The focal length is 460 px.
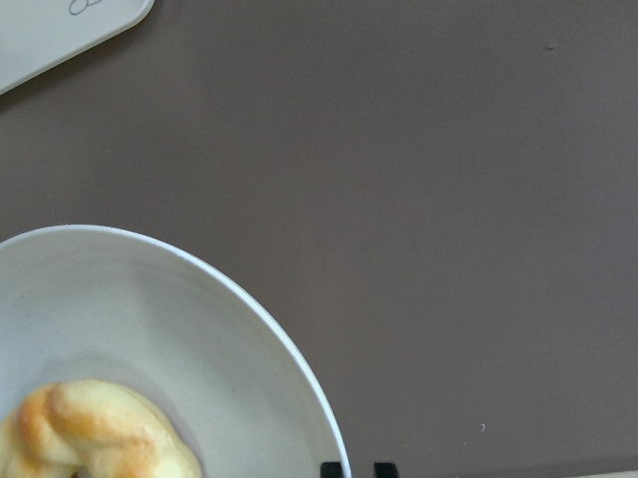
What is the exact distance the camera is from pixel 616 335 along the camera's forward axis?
287 mm

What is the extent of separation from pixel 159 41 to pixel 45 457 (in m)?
0.300

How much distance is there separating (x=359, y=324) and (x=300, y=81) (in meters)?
0.180

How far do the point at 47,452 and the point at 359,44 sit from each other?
0.292m

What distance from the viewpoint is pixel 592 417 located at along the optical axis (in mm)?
293

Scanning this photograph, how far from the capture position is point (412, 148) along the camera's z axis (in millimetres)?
314

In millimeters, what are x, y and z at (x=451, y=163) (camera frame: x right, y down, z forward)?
(87, -49, 308)

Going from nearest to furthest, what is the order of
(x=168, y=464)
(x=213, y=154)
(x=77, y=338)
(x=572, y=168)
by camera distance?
1. (x=168, y=464)
2. (x=77, y=338)
3. (x=572, y=168)
4. (x=213, y=154)

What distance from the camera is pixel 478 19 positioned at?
29.9 centimetres

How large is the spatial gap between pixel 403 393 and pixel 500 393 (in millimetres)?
65

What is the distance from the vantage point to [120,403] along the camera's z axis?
179mm

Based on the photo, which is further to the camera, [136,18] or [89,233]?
[136,18]

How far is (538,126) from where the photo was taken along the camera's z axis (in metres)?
0.293

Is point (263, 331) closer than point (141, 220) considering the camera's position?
Yes

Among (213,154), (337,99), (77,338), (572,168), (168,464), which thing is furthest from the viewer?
(213,154)

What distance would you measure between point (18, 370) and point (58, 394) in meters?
0.040

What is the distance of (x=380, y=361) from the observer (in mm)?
328

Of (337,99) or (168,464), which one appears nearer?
(168,464)

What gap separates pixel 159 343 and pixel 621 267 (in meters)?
0.271

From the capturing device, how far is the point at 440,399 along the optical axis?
31.8 centimetres

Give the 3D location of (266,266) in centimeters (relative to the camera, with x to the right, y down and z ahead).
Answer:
(-4.0, 2.2, 34.7)

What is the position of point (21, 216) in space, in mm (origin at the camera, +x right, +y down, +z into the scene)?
(-264, -19, 406)

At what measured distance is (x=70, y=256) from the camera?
19.0 cm
